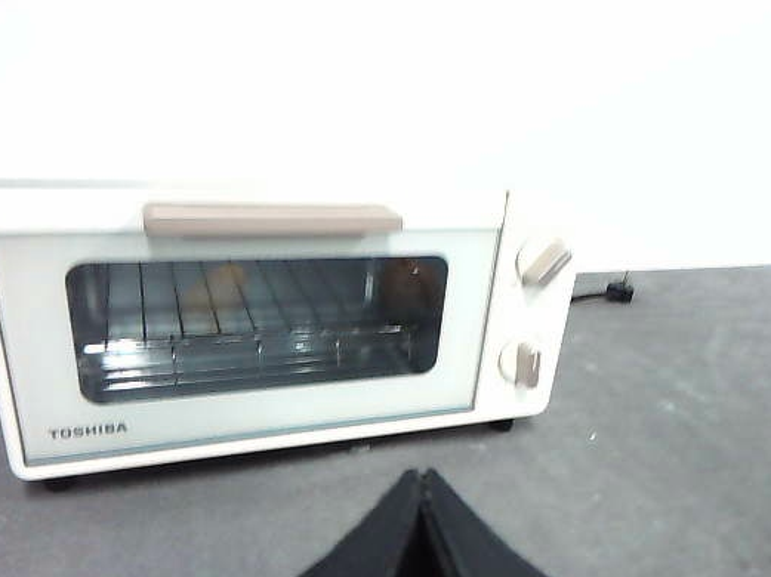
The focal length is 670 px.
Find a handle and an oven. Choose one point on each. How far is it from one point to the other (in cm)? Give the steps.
Handle: pixel (166, 221), depth ≈ 33.4 cm
Oven: pixel (419, 296), depth ≈ 44.0 cm
Offset across the image ≈ 12.8 cm
Depth offset = 44.0 − 33.4 = 10.6 cm
Total distance = √(offset across the image² + depth offset²) = √(12.8² + 10.6²) = 16.6 cm
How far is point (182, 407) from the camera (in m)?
0.414
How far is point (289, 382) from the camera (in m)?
0.441
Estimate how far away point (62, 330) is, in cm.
36.3
